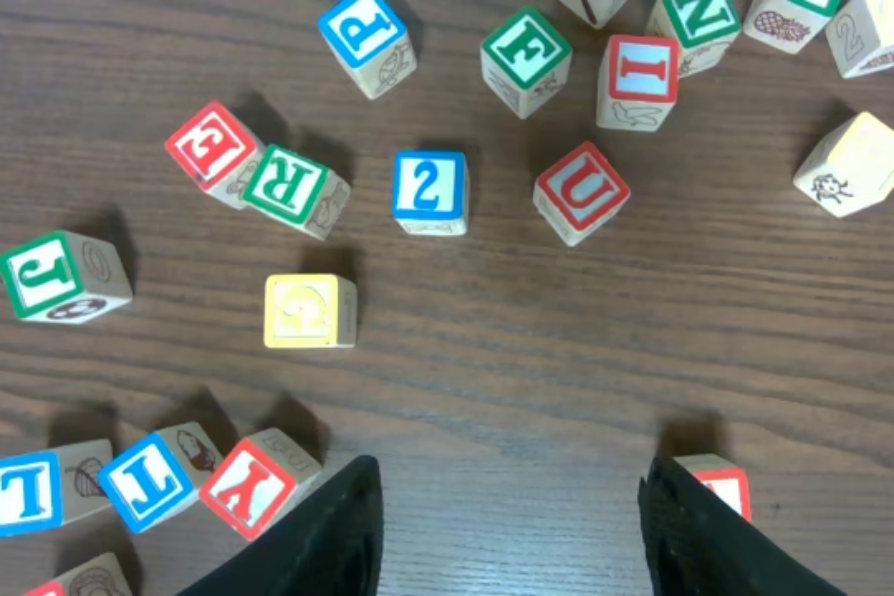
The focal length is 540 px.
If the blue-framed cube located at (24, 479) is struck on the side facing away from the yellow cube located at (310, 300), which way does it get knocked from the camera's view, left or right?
Right.
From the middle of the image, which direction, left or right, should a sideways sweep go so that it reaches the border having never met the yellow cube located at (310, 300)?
Right.
